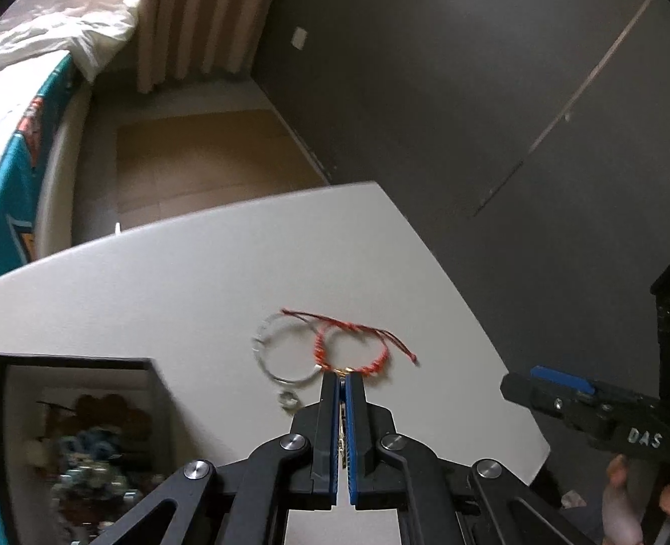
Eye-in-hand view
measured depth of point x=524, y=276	55.7 cm
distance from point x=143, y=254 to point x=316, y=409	19.5 cm
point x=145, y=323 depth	18.3 cm
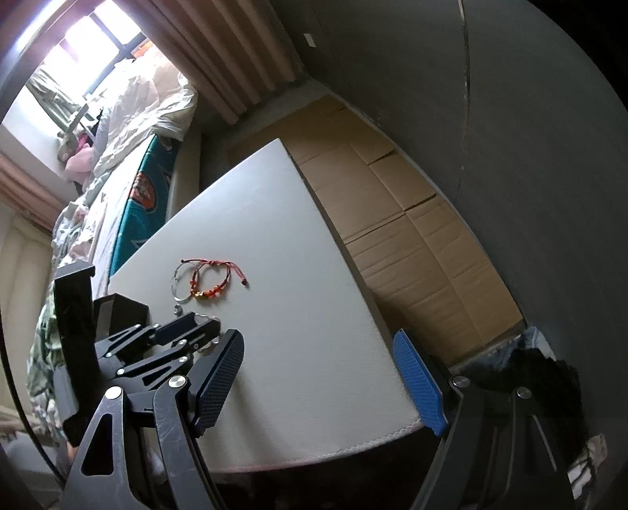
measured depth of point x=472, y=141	37.8 cm
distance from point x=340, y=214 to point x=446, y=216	33.6 cm
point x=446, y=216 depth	62.6 cm
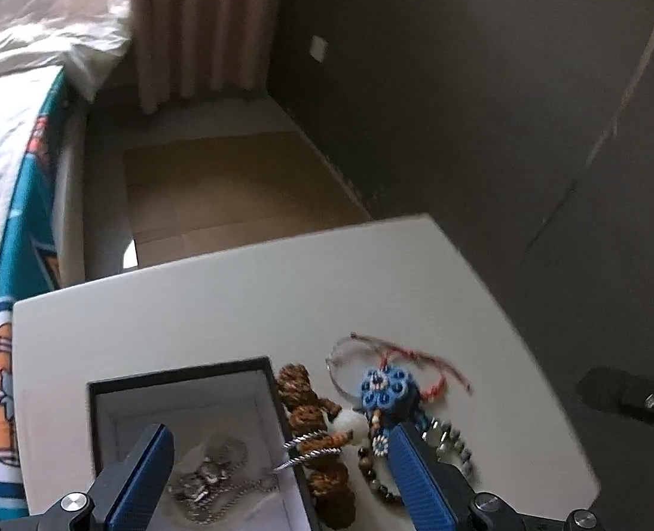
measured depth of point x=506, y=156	68.7 cm
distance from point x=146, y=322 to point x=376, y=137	95.7 cm
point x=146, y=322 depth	25.2 cm
